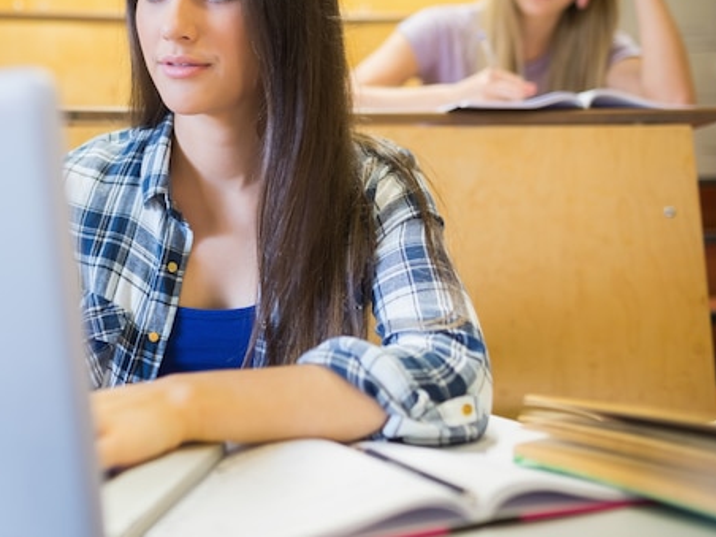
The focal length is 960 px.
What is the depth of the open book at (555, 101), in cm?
149.1
